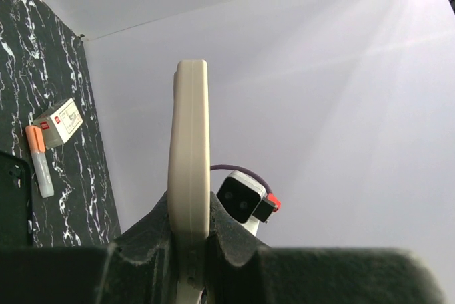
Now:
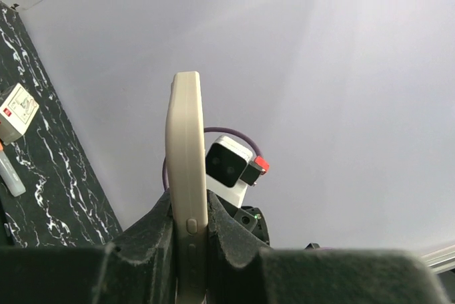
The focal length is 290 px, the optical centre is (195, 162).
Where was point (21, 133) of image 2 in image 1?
[63, 141]
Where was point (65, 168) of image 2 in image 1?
[89, 184]
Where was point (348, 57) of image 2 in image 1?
[375, 133]
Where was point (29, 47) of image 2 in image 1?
[85, 71]
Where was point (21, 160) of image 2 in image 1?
[56, 166]
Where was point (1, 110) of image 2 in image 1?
[53, 117]
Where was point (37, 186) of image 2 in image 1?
[63, 194]
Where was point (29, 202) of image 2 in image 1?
[53, 207]
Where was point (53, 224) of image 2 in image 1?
[68, 234]
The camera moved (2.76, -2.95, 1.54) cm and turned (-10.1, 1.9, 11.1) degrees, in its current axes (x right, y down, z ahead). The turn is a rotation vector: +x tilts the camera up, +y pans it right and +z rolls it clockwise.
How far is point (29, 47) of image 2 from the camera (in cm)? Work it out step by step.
In image 1: (85, 71)
Lens distortion: small
Corrected for the turn = (85, 71) rotated by (10.1, -1.9, -11.1) degrees = (44, 36)
Parallax in x = 44 - 29 = 15 px
Pixels from centre = 44 - 195 = -151 px
Depth = (focal length * move right - pixels from centre * move ahead) / parallax = (290 * 2.76 - (-151) * 1.54) / 15 = (800.4 - (-232.54)) / 15 = 1032.94 / 15 = 68.9 cm
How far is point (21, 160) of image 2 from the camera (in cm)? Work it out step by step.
In image 1: (56, 166)
Lens distortion: small
Corrected for the turn = (56, 166) rotated by (10.1, -1.9, -11.1) degrees = (42, 143)
Parallax in x = 42 - 21 = 21 px
Pixels from centre = 42 - 195 = -153 px
Depth = (focal length * move right - pixels from centre * move ahead) / parallax = (290 * 2.76 - (-153) * 1.54) / 21 = (800.4 - (-235.62)) / 21 = 1036.02 / 21 = 49.3 cm
